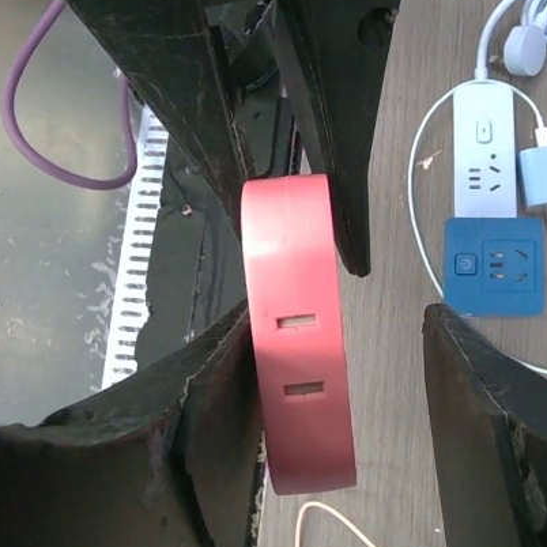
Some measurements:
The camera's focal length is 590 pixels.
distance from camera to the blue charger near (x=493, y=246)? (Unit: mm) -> Looks like 358 mm.
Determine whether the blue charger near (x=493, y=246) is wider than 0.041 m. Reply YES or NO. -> YES
